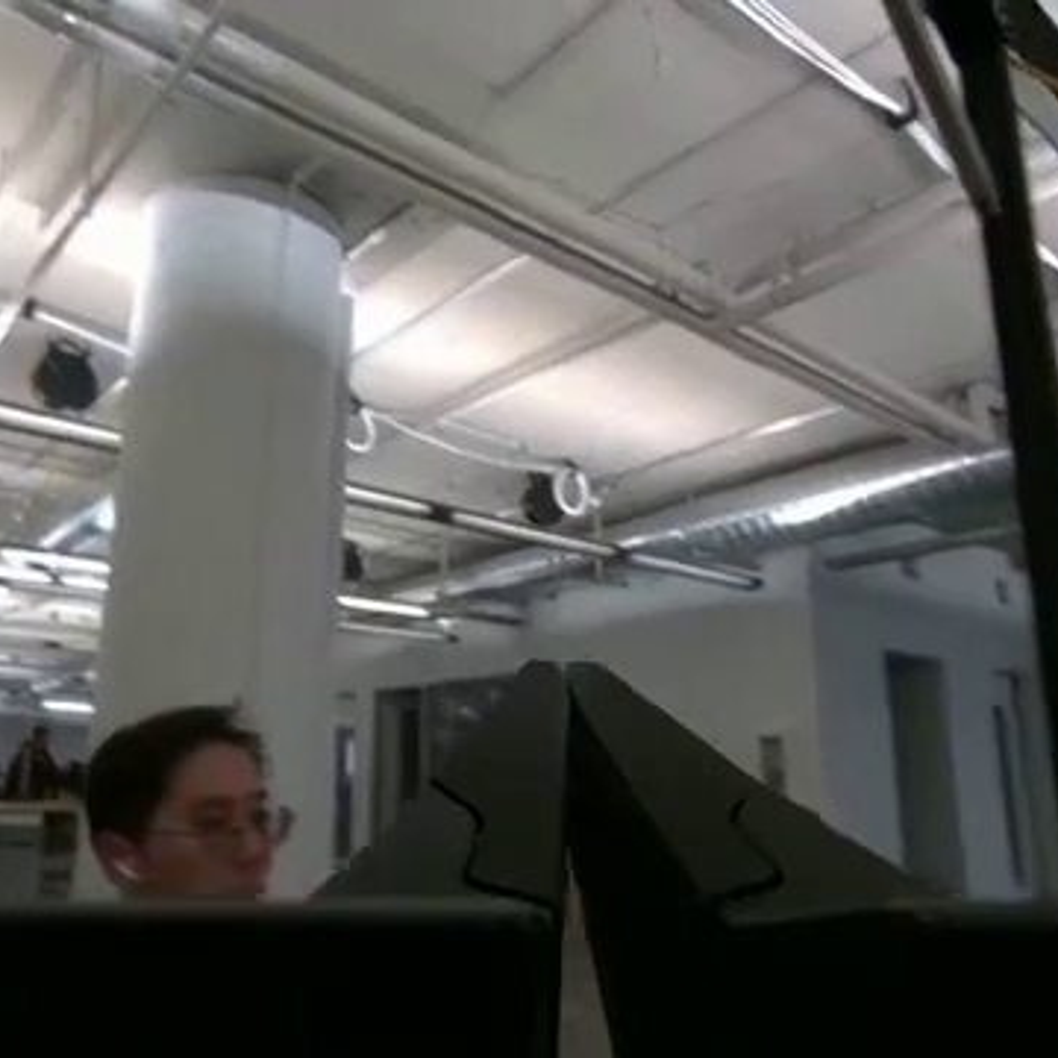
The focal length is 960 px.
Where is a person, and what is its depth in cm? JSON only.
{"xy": [192, 800], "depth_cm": 101.8}
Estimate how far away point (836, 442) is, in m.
5.036
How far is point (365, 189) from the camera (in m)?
3.264
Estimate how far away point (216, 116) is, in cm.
296.5
